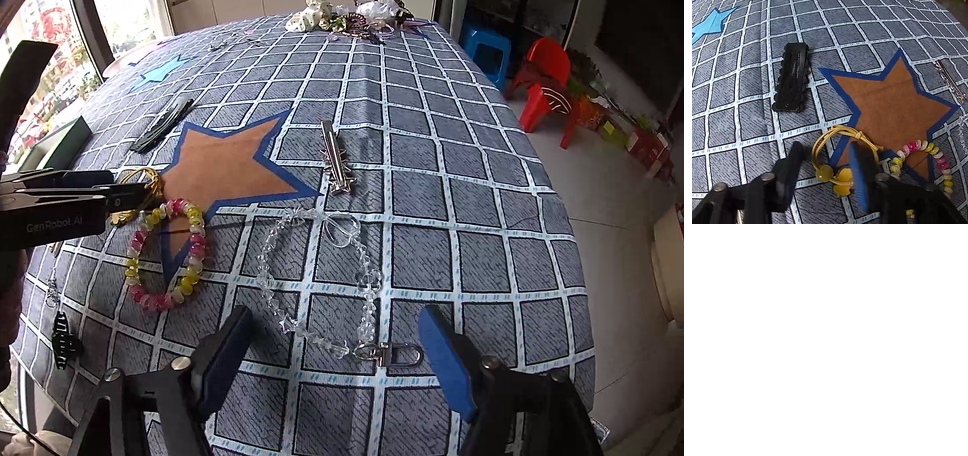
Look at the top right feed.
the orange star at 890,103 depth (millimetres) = 147
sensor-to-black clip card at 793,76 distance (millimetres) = 152
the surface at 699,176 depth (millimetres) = 111
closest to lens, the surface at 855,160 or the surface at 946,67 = surface at 855,160
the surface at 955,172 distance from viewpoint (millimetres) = 117
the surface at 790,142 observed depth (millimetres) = 129
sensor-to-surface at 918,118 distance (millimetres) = 141
